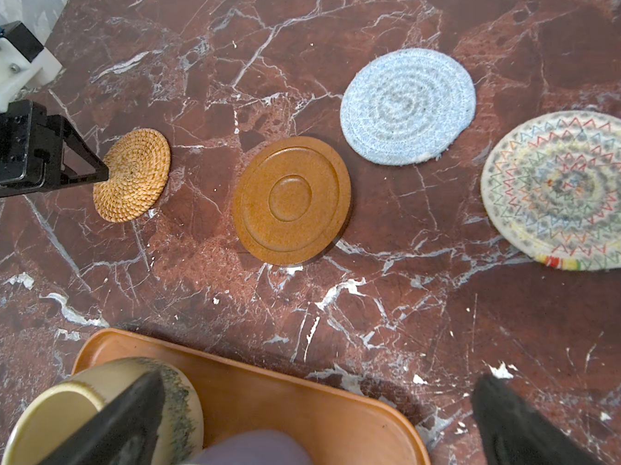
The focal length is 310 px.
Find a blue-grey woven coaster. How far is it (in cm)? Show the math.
Position in the image: (409, 97)
Edge pixels: (340, 114), (475, 98)
Span in pixels = √((475 - 340)² + (114 - 98)²) = 136 px
Physical span ≈ 10.9 cm
Depth = focal length × physical span / span in pixels = 310 × 10.9 / 136 = 24.8 cm
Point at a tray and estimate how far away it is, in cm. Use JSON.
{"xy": [363, 444], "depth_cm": 20.3}
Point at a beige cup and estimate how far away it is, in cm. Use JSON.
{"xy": [71, 402], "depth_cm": 19.4}
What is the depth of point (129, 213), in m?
0.33
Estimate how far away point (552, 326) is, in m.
0.19
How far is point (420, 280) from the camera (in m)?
0.23
